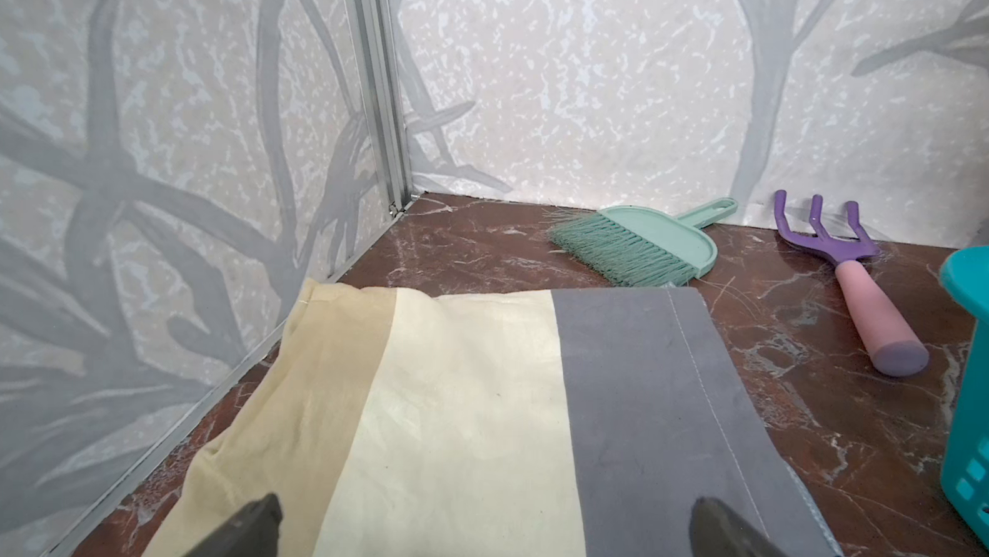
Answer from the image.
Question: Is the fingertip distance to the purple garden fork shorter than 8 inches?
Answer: no

